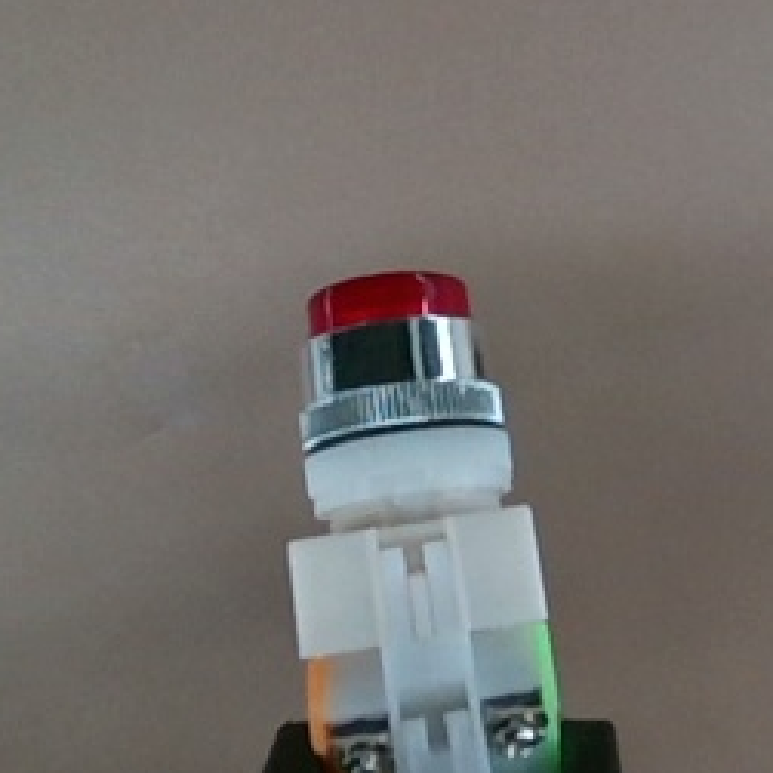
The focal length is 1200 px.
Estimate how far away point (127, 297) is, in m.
0.373
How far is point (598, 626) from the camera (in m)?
0.365
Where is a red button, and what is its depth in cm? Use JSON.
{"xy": [408, 294], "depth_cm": 18.1}
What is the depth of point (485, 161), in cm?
34.7
